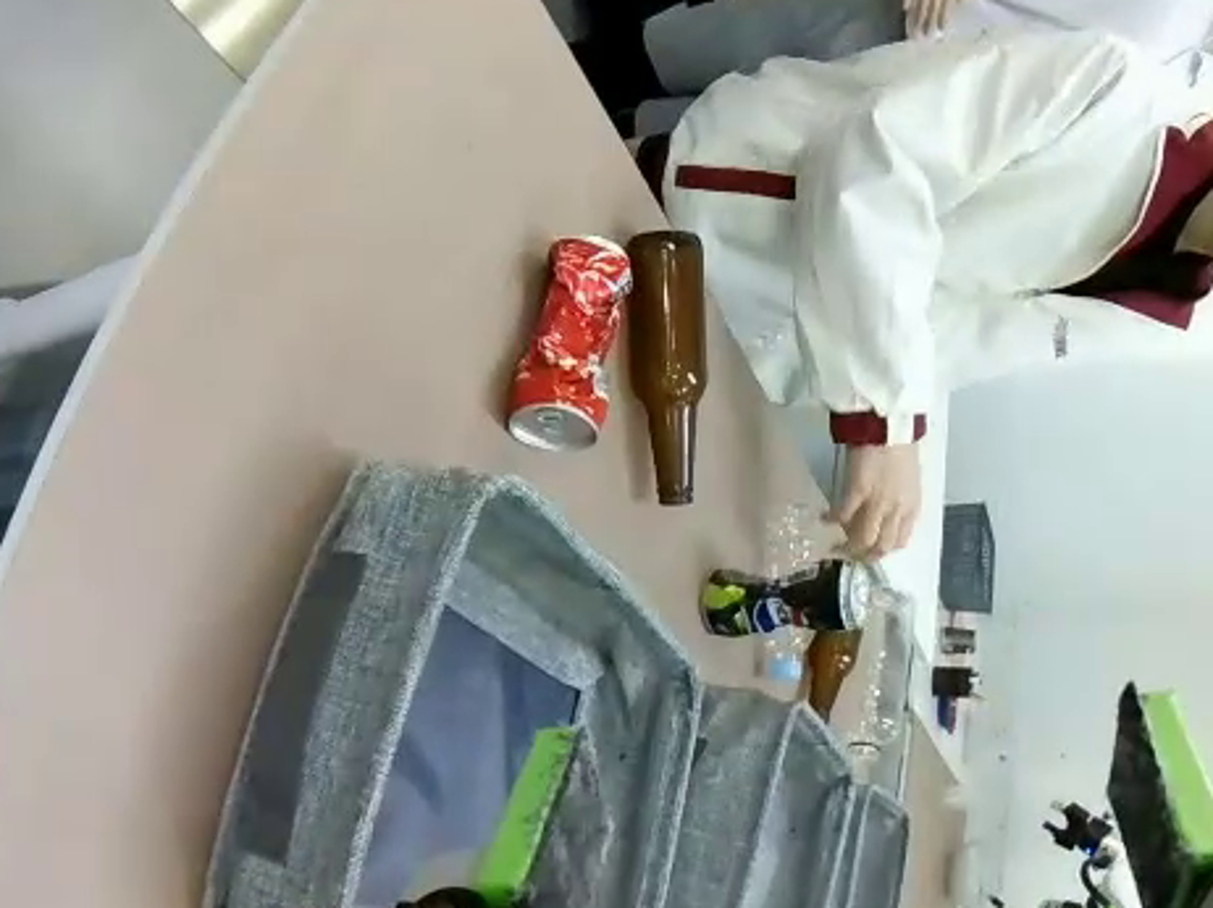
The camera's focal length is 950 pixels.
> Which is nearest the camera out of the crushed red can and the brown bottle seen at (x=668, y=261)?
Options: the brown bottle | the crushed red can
the crushed red can
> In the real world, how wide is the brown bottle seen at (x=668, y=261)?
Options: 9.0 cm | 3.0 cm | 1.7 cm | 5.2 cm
5.2 cm
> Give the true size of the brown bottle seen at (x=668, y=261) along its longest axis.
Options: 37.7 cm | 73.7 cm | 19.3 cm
19.3 cm
